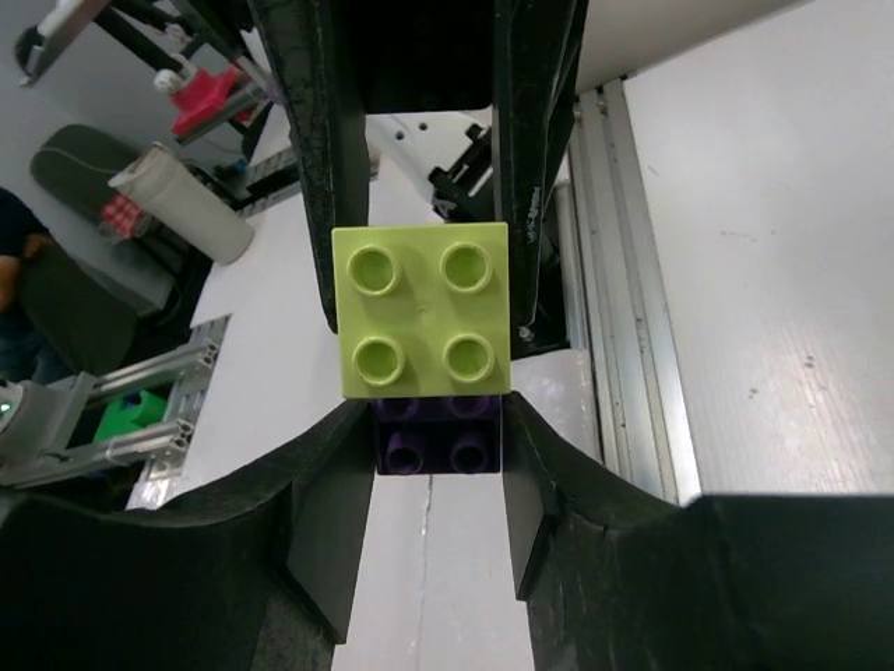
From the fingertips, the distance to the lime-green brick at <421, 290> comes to 5.6 cm.
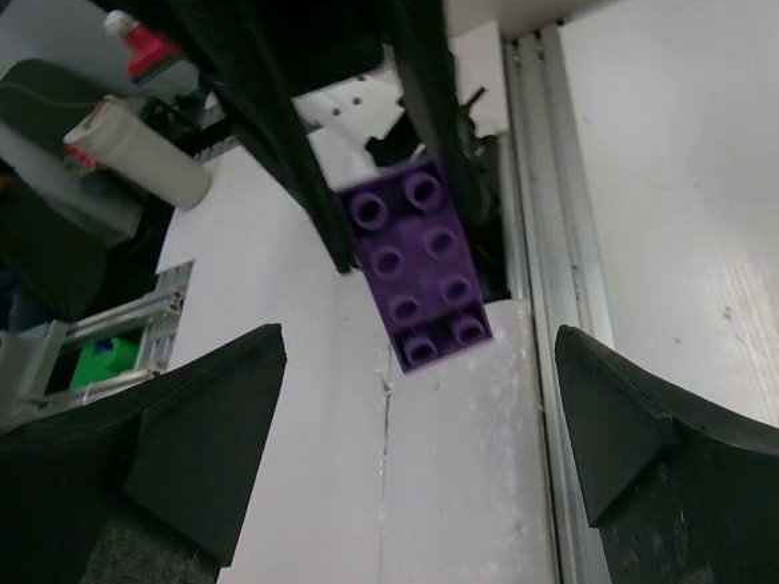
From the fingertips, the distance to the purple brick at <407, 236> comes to 2.9 cm.
